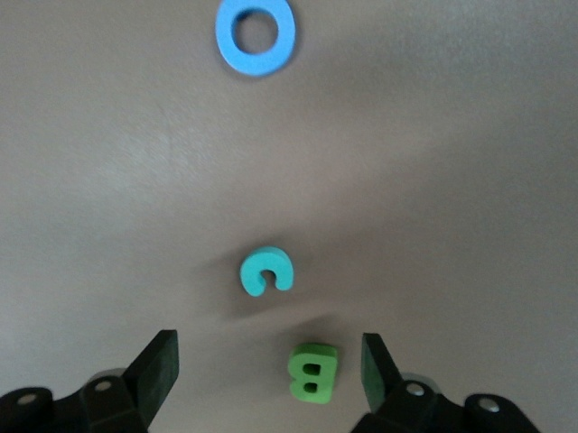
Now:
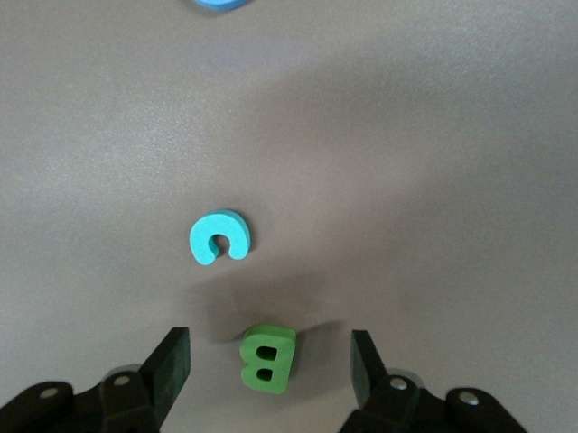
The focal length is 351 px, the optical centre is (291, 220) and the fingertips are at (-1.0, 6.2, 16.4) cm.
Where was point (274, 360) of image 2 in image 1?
[318, 375]
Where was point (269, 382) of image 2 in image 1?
[315, 394]
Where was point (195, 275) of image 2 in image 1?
[246, 304]
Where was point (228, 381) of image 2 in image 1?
[277, 393]
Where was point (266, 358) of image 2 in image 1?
[311, 373]
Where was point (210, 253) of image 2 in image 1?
[259, 285]
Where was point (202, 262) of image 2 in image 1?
[252, 293]
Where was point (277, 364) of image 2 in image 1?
[321, 379]
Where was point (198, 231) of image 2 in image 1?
[248, 267]
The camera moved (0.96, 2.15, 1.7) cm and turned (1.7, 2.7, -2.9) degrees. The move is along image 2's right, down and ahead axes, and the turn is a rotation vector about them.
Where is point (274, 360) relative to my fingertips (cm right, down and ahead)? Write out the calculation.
In image 1: (318, 375)
Lens distortion: small
Without the rotation = (318, 375) rotated by (-1.7, -2.7, 2.9) degrees = (293, 388)
Disparity in y = 388 - 360 = 28 px
Pixels from centre = 388 - 220 = 168 px
Depth = (focal length · move down - pixels from centre · move ahead) / disparity = (351 · 2.15 - 168 · 1.7) / 28 = (754.65 - 285.6) / 28 = 469.05 / 28 = 16.8 cm
Right of the camera = (x - centre x) · depth / focal length = (274 - 291) · 16.8 / 351 = -0.8 cm
Down from the camera = (y - centre y) · depth / focal length = (360 - 220) · 16.8 / 351 = 6.7 cm
Offset = (right, down, depth) - fingertips = (-0.8, 6.7, 16.8) - (-1.0, 6.2, 16.4) = (0.2, 0.5, 0.4) cm
Between the fingers? yes
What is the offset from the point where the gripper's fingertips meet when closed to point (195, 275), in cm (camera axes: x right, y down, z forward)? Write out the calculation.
In image 1: (246, 304)
Lens distortion: small
Without the rotation = (246, 304) rotated by (-1.7, -2.7, 2.9) degrees = (224, 313)
Disparity in y = 313 - 275 = 38 px
Pixels from centre = 313 - 220 = 93 px
Depth = (focal length · move down - pixels from centre · move ahead) / disparity = (351 · 2.15 - 93 · 1.7) / 38 = (754.65 - 158.1) / 38 = 596.55 / 38 = 15.7 cm
Right of the camera = (x - centre x) · depth / focal length = (195 - 291) · 15.7 / 351 = -4.3 cm
Down from the camera = (y - centre y) · depth / focal length = (275 - 220) · 15.7 / 351 = 2.5 cm
Offset = (right, down, depth) - fingertips = (-4.3, 2.5, 15.7) - (-1.0, 6.2, 16.4) = (-3.3, -3.7, -0.7) cm
Between the fingers? no
